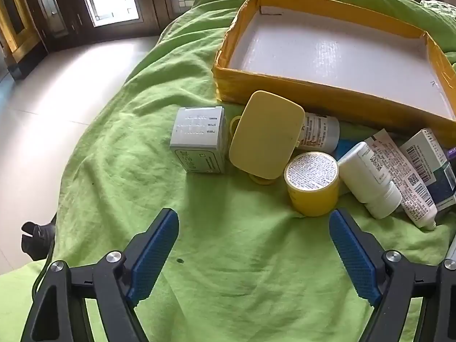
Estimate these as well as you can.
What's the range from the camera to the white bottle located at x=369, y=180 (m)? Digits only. 0.147
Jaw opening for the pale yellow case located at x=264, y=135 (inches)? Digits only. 1.8
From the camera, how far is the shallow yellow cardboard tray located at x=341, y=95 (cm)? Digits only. 17.8
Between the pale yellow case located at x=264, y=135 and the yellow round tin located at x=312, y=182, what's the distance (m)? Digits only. 0.048
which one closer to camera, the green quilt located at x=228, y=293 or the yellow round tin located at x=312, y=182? green quilt
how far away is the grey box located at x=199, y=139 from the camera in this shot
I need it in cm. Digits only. 14.2
